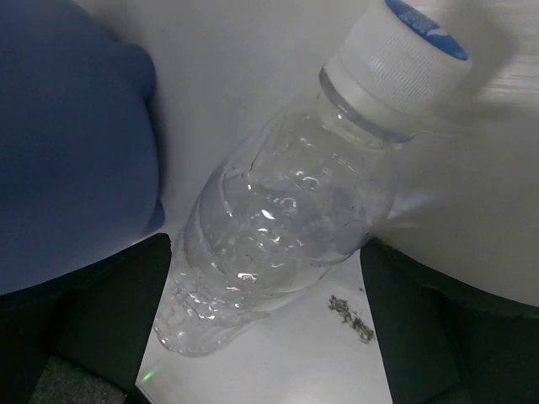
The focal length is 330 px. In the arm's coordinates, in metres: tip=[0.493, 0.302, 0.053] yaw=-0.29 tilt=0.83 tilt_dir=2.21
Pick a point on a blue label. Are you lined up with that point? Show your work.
Blue label: at (427, 29)
Where the gripper would land if lowered straight down: (264, 242)
Offset right in the image ≈ 0.057 m
Offset up in the image ≈ 0.084 m
Image right, in the arm's axes = (cos(yaw), sin(yaw)) = (cos(-0.29), sin(-0.29)) = (0.958, -0.286)
Image up, in the arm's axes = (-sin(yaw), cos(yaw)) = (0.286, 0.958)
Move = offset right · image right + offset up · image up = 0.057 · (0.958, -0.286) + 0.084 · (0.286, 0.958) = (0.079, 0.064) m
Target = tip + move = (0.493, 0.302) + (0.079, 0.064) = (0.572, 0.366) m
Length of the move = √(0.079² + 0.064²) = 0.102 m
Lined up (within 0.02 m)? 0.102 ≥ 0.02, so no
